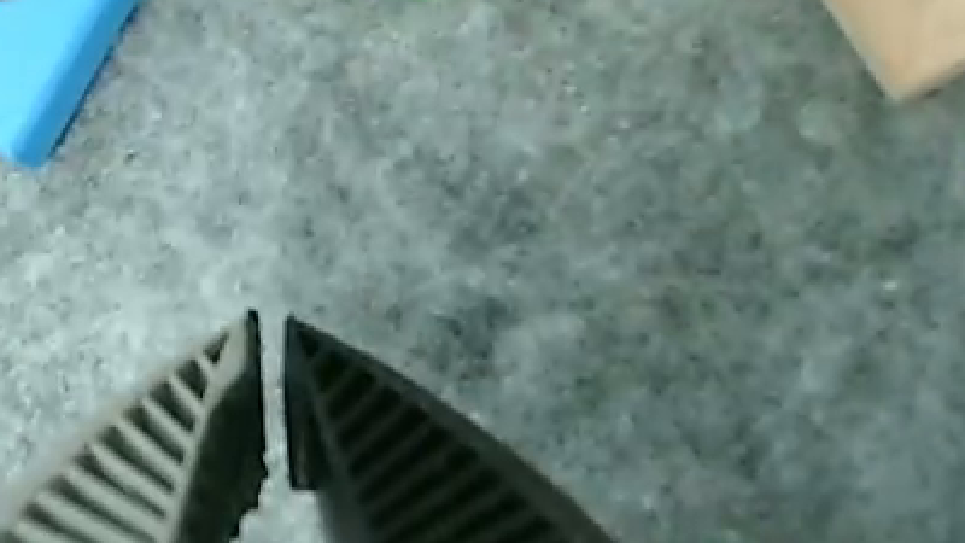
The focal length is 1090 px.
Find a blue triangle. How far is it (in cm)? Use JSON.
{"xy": [13, 66], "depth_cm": 16.4}
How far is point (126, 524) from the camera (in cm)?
9.2
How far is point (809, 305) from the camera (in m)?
0.133
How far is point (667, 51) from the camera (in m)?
0.141
